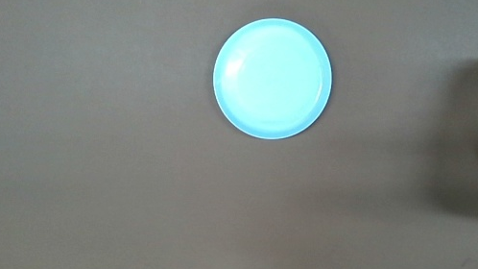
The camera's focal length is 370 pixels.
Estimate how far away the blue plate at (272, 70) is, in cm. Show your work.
Physical span ≈ 18.5 cm
Opposite edges: (230, 121), (314, 36)
Span in pixels = √((314 - 230)² + (121 - 36)²) = 120 px
Depth = focal length · physical span / span in pixels = 370 · 18.5 / 120 = 57.0 cm
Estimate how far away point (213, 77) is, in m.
0.603
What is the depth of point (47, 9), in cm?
59.7
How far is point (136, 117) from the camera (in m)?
0.622
